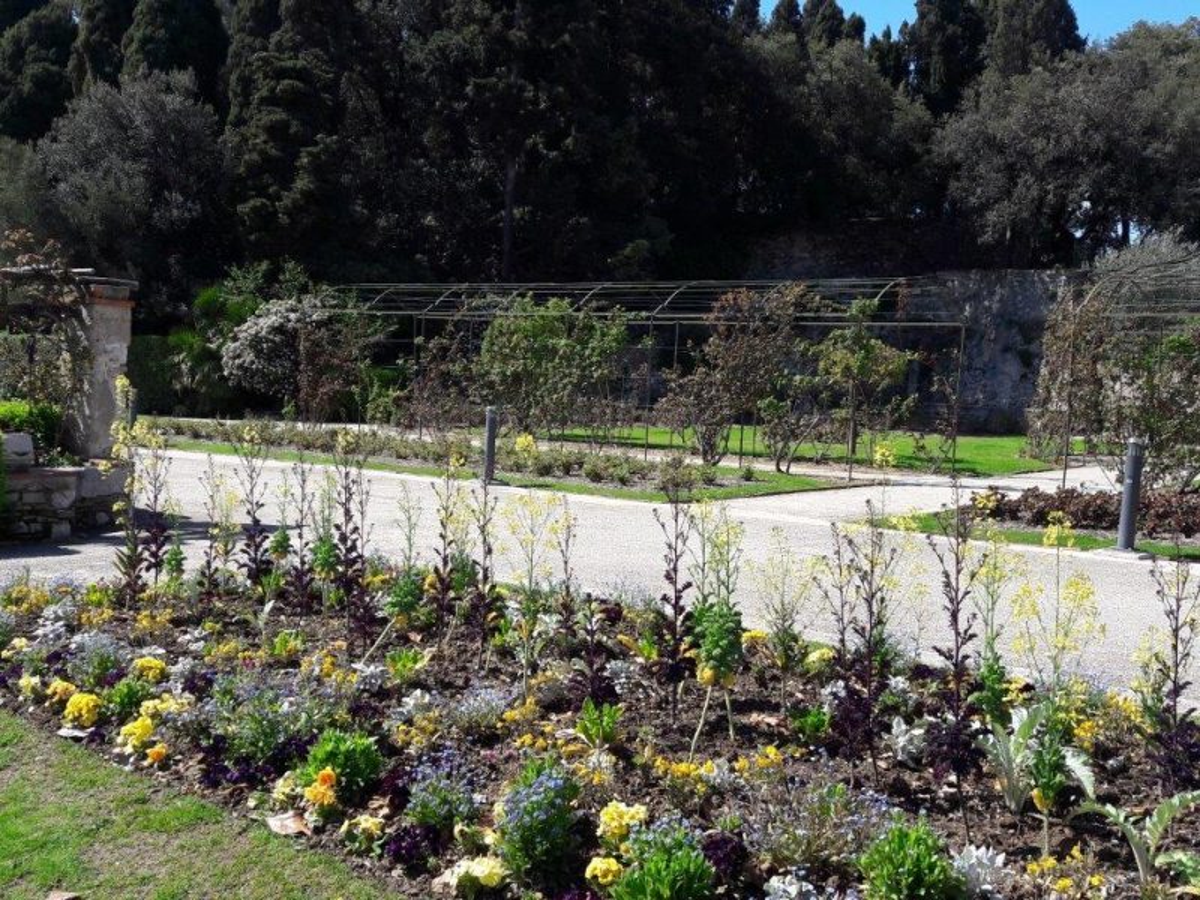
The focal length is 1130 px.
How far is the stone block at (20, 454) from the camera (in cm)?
932.8
